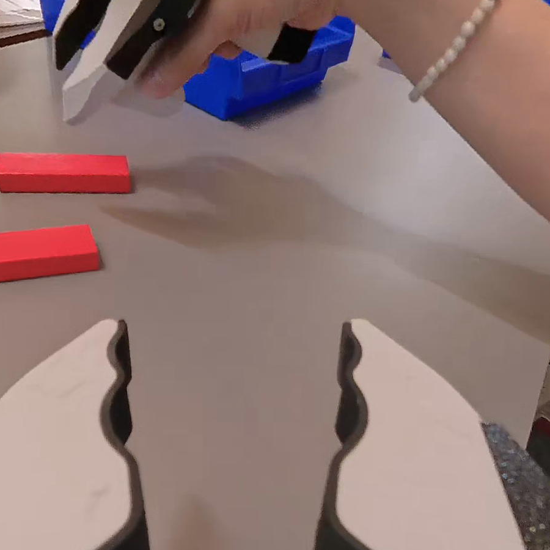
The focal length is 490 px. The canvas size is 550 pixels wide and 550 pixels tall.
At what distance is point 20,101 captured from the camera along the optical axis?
0.46 metres

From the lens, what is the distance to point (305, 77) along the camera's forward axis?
56.0 centimetres

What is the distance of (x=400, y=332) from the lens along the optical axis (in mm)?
319

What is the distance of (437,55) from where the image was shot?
0.29 metres

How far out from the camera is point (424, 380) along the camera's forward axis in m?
0.10
